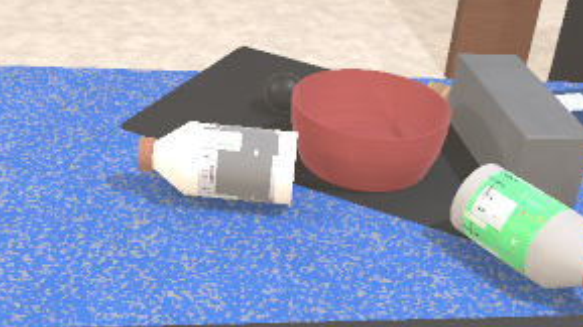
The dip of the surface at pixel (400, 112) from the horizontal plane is 76°.
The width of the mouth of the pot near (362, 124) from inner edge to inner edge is 5.9 in.
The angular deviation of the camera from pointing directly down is 61°.
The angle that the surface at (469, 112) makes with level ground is 90°.
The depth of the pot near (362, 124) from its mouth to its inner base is 2.4 in.
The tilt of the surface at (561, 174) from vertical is 0°.
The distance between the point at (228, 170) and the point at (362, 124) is 8.9 in.
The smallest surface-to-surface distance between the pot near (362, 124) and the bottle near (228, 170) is 0.6 in.
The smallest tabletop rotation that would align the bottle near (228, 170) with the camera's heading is 89°.
